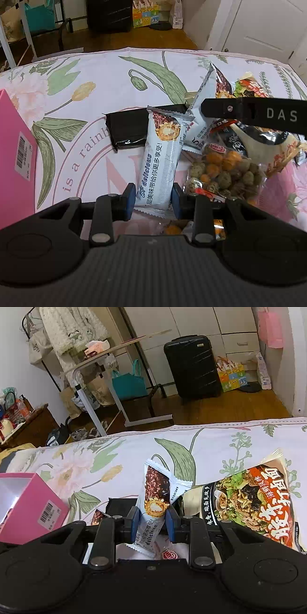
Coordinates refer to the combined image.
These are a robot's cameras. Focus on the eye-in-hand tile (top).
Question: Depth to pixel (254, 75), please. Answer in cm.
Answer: Around 34.4 cm.

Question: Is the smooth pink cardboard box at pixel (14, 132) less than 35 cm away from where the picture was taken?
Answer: Yes.

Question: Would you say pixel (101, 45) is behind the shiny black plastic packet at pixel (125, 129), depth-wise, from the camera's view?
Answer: Yes.

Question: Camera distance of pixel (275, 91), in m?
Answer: Roughly 0.327 m from the viewpoint.

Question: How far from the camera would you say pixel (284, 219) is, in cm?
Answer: It's 18.9 cm away.

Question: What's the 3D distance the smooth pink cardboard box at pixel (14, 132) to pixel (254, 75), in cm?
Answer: ~47.2 cm

